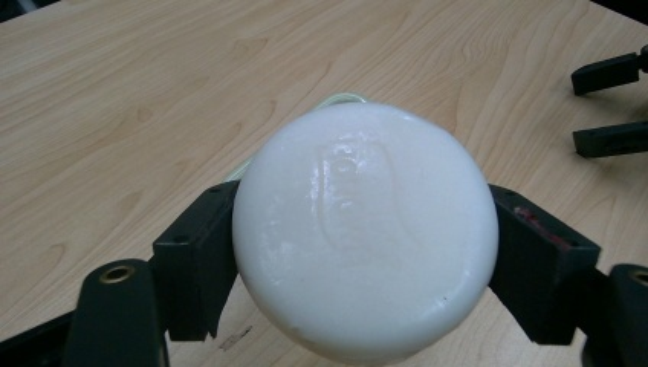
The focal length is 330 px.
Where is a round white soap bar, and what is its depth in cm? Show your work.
Pixel: (366, 219)
Endpoints: (288, 125), (439, 337)
Apparent size = sqrt((439 - 288)**2 + (337 - 125)**2) = 260 px
True size ~ 5.9 cm
Distance from the camera = focal length * true size / apparent size = 330 * 5.9 / 260 = 7.5 cm
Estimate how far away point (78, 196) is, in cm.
21.2
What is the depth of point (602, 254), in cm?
20.7
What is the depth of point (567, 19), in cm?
33.4
